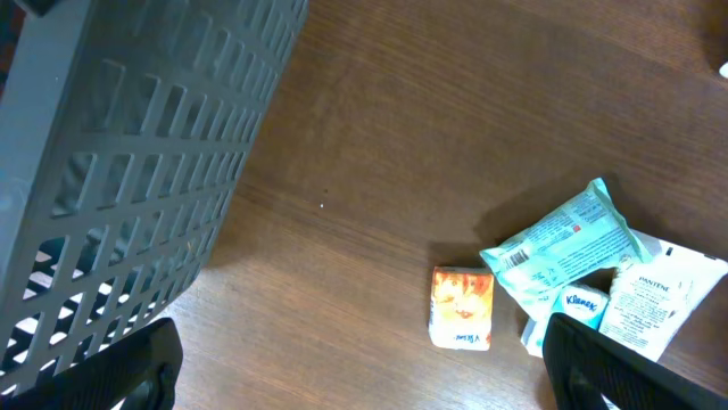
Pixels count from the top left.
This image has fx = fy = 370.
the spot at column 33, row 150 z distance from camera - 0.12 m
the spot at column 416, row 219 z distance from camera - 0.37 m
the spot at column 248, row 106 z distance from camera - 0.31 m
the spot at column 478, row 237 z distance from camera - 0.36 m
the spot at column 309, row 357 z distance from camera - 0.39 m
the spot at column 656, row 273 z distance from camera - 0.32 m
